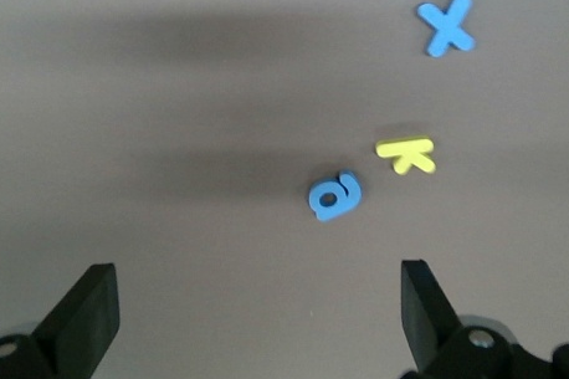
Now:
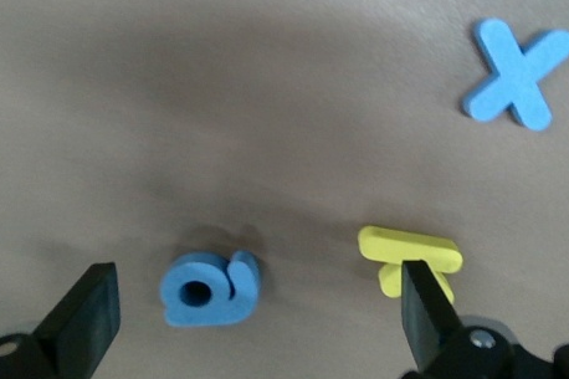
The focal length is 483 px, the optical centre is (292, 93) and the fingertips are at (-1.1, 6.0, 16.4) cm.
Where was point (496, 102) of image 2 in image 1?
[441, 44]
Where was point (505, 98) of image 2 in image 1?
[445, 40]
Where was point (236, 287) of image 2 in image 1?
[348, 189]
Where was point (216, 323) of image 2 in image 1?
[344, 210]
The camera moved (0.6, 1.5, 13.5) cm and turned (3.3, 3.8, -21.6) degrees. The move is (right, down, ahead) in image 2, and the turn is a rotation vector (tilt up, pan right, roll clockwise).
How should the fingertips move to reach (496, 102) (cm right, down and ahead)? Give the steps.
Match in image 1: (441, 44)
Lens distortion: small
Corrected for the turn = (441, 44) rotated by (-3.3, -3.8, 21.6) degrees = (409, 123)
Disparity in x = 409 - 496 = -87 px
Pixels from centre = 409 - 292 = 117 px
Depth = (focal length * move right - pixels from centre * move ahead) / disparity = (483 * 0.6 - 117 * 13.5) / (-87) = (289.8 - 1579.5) / (-87) = -1289.7 / (-87) = 14.8 cm
Right of the camera = (x - centre x) * depth / focal length = (496 - 292) * 14.8 / 483 = 6.3 cm
Down from the camera = (y - centre y) * depth / focal length = (102 - 93) * 14.8 / 483 = 0.3 cm
Offset = (right, down, depth) - fingertips = (6.3, 0.3, 14.8) - (-1.1, 6.0, 16.4) = (7.4, -5.7, -1.6) cm
Is that point where the fingertips would close? no
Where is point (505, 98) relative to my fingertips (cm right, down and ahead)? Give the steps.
Match in image 1: (445, 40)
Lens distortion: small
Corrected for the turn = (445, 40) rotated by (-3.3, -3.8, 21.6) degrees = (414, 121)
Disparity in x = 414 - 505 = -91 px
Pixels from centre = 414 - 292 = 122 px
Depth = (focal length * move right - pixels from centre * move ahead) / disparity = (483 * 0.6 - 122 * 13.5) / (-91) = (289.8 - 1647) / (-91) = -1357.2 / (-91) = 14.9 cm
Right of the camera = (x - centre x) * depth / focal length = (505 - 292) * 14.9 / 483 = 6.6 cm
Down from the camera = (y - centre y) * depth / focal length = (98 - 93) * 14.9 / 483 = 0.2 cm
Offset = (right, down, depth) - fingertips = (6.6, 0.2, 14.9) - (-1.1, 6.0, 16.4) = (7.7, -5.8, -1.5) cm
Is that point where the fingertips would close? no
